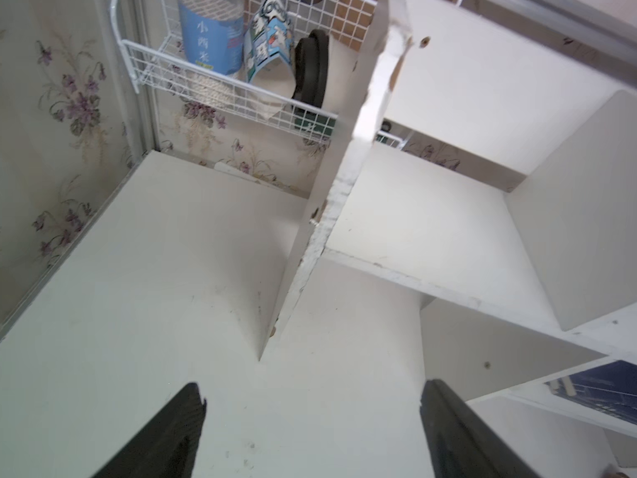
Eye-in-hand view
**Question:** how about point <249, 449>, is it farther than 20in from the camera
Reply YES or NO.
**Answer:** NO

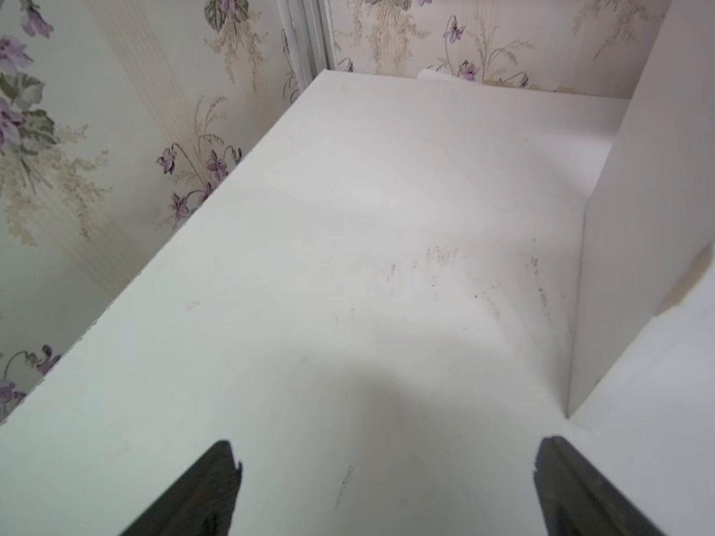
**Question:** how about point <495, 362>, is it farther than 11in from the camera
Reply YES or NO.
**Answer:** NO

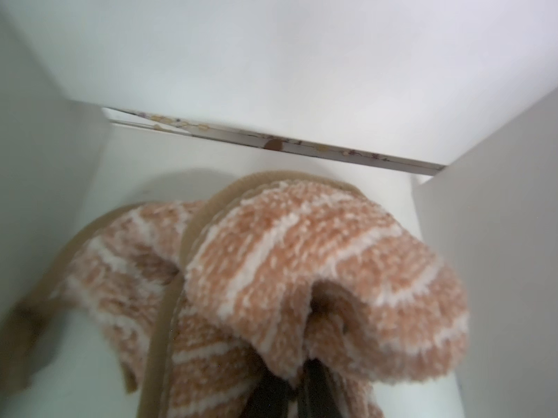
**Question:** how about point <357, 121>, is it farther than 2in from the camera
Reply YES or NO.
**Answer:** YES

